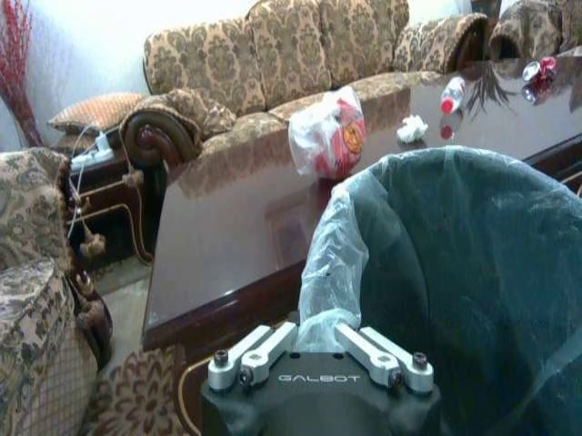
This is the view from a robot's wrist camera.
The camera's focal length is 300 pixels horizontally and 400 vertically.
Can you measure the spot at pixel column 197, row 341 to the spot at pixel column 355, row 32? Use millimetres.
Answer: It comes to 2306 mm.
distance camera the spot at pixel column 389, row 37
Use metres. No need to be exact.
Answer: Looks like 2.43 m.
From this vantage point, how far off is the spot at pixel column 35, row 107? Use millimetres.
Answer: Estimated at 2132 mm.
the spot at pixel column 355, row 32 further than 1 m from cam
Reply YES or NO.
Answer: YES
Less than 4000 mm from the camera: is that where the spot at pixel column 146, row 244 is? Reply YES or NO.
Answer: YES
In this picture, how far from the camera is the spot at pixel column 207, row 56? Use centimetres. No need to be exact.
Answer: Around 210 cm.
